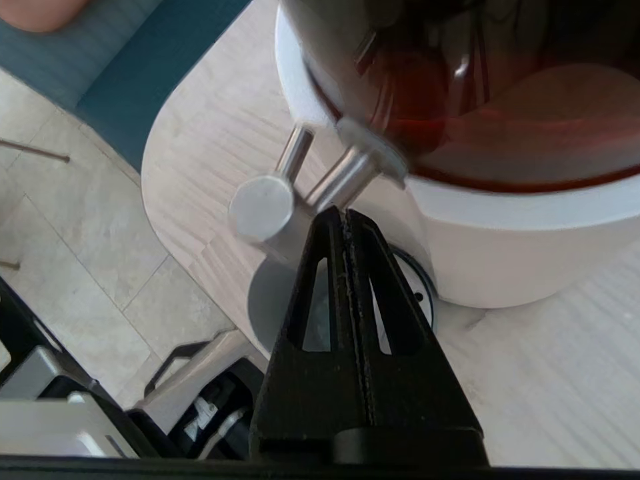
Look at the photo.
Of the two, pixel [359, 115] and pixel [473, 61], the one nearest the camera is pixel [473, 61].
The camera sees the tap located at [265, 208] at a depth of 12.5 cm.
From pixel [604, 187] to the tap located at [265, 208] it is 10.6 cm.
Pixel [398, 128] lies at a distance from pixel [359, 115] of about 1.5 cm.
